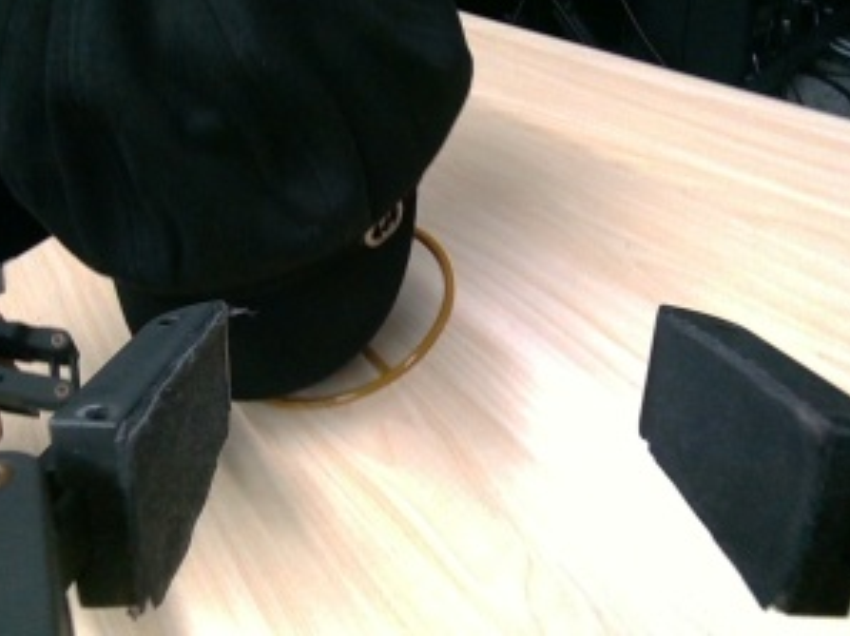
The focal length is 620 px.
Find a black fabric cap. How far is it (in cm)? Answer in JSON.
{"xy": [226, 86], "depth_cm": 21.7}
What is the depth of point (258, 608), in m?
0.283
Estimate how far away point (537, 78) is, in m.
0.527
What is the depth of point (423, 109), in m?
0.243
